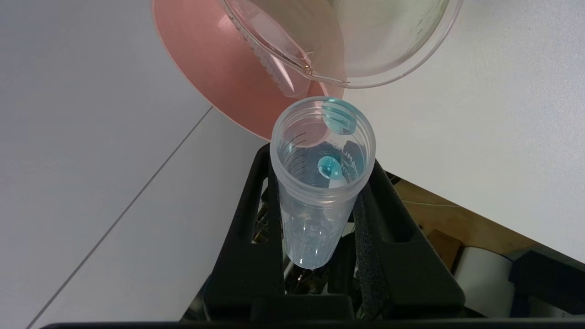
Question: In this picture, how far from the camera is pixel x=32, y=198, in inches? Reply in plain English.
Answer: The estimated depth of pixel x=32, y=198 from the camera is 10.1 in.

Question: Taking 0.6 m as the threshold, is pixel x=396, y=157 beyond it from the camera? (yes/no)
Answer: no

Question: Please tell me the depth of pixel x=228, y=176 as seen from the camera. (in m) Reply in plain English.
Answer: From the viewpoint of this photo, pixel x=228, y=176 is 0.541 m away.

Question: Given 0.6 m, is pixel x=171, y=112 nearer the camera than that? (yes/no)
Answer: yes

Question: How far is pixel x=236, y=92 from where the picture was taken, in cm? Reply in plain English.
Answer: The camera sees pixel x=236, y=92 at a depth of 27.9 cm.

